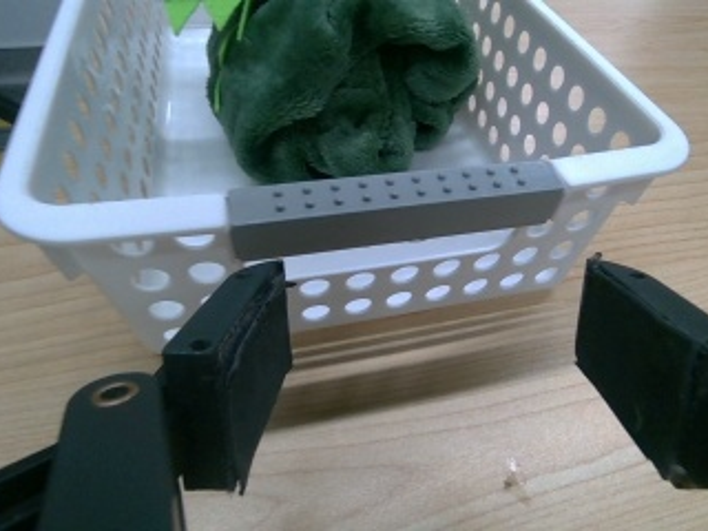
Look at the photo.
Compute the depth of the point at <498, 51> in camera coordinates. Give it in centimeters. -> 21.0
Report the depth value at the point at <326, 100>. Give it in centimeters. -> 17.6
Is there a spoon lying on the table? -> No, there isn't.
If I'm looking through this camera, how far away is the green towel at <341, 76> in centimeters? -> 17.7
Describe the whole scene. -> A white plastic basket with round and oval holes and a grey handle sits on a light wood-grain surface. Inside it is a crumpled, fuzzy dark green cloth, with some bright green leaf-like pieces near the top. The black jaws of a gripper reach in from the left and right in the foreground.
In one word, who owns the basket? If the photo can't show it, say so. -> Unknown.
